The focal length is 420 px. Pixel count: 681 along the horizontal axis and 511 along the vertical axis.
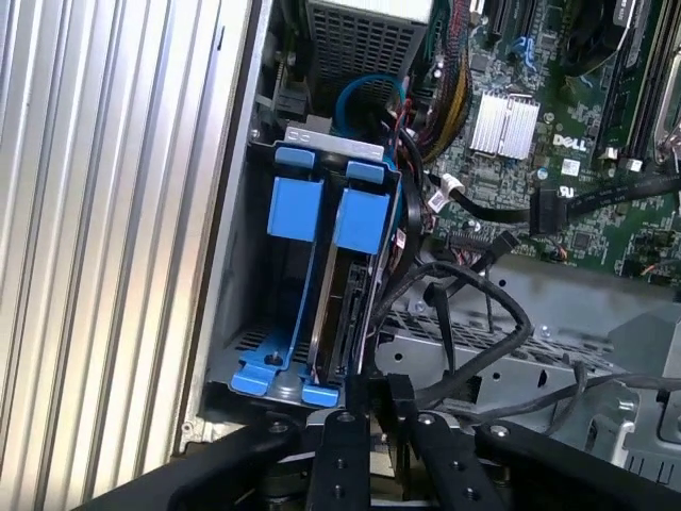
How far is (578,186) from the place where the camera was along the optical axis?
321mm

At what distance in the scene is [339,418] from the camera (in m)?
0.11

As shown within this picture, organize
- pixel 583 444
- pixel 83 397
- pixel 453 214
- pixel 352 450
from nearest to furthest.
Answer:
pixel 352 450, pixel 583 444, pixel 453 214, pixel 83 397

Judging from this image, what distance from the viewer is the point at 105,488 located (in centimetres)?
35.6

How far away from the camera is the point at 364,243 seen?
0.19 metres

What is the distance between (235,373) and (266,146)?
10.2 cm

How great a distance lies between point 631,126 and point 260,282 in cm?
27.7

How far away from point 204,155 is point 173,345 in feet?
0.51

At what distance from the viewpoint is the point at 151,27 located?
326 millimetres

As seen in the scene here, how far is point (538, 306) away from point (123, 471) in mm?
375

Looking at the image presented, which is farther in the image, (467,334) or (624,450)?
(467,334)

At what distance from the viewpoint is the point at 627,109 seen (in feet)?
0.96

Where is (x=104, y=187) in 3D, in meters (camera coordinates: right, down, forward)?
(-0.187, -0.057, 0.330)

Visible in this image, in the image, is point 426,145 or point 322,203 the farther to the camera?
point 426,145

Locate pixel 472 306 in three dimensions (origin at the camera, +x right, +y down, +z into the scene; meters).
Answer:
(0.106, 0.037, 0.339)

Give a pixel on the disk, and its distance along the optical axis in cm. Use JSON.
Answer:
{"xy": [342, 303], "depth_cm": 19.5}

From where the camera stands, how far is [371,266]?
0.20 m

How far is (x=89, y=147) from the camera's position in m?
0.33
